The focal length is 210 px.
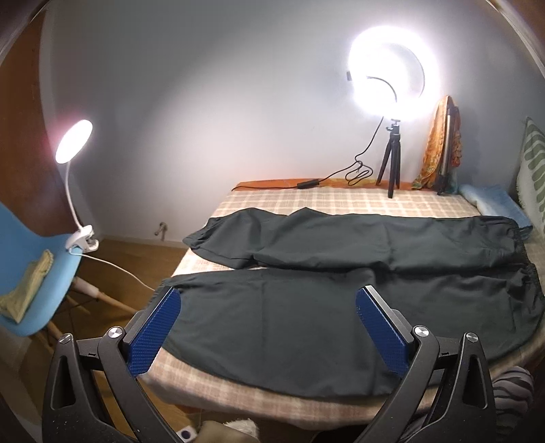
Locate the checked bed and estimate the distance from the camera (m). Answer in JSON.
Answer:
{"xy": [341, 201], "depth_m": 0.521}

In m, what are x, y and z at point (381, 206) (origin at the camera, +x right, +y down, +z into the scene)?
(0.282, -0.051, 0.482)

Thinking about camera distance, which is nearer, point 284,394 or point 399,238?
point 284,394

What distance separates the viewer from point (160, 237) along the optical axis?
39.96 inches

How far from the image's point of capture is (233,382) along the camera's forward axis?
0.21m

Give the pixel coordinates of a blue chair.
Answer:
(12, 245)

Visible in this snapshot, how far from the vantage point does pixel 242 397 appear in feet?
0.62

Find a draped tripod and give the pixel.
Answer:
(446, 143)

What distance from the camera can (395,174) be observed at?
1.619 ft

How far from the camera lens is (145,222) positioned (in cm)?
98.4

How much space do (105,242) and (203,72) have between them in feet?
4.42

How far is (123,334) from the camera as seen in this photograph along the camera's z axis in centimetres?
6.0

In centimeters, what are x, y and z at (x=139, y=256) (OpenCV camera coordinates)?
(-74.2, 17.1, 100.3)

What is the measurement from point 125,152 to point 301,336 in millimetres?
1001

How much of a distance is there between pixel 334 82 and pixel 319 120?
124 mm

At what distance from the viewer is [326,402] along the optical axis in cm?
17.1

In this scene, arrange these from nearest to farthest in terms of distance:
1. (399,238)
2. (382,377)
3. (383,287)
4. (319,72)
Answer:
(382,377) → (383,287) → (399,238) → (319,72)

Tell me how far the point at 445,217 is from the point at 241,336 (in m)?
0.53

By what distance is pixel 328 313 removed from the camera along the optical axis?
0.876 ft

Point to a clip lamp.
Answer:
(73,141)
